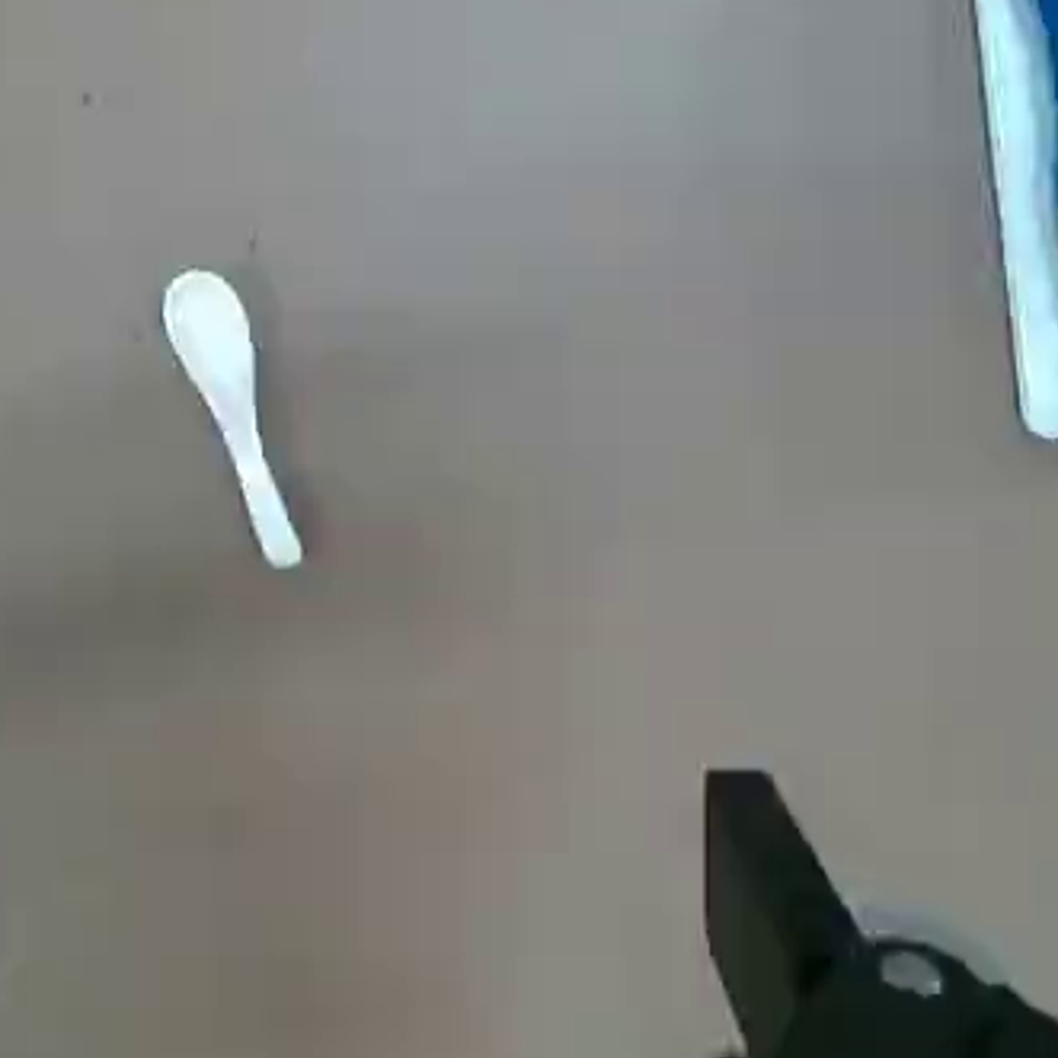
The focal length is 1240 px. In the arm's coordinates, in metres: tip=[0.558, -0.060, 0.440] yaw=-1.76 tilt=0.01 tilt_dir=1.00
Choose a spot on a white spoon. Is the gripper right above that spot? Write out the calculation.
White spoon: at (206, 324)
Spot straight below the gripper: (411, 360)
Offset right in the picture ≈ -0.092 m
Offset up in the picture ≈ 0.019 m
Picture right, in the arm's axes = (cos(yaw), sin(yaw)) = (cos(-1.76), sin(-1.76)) = (-0.188, -0.982)
Picture up, in the arm's axes = (-sin(yaw), cos(yaw)) = (0.982, -0.188)
Move = offset right × picture right + offset up × picture up = -0.092 × (-0.188, -0.982) + 0.019 × (0.982, -0.188) = (0.036, 0.087) m
Target = tip + move = (0.558, -0.060) + (0.036, 0.087) = (0.594, 0.027) m
Length of the move = √(0.036² + 0.087²) = 0.094 m
Lined up (within 0.02 m)? 0.094 ≥ 0.02, so no
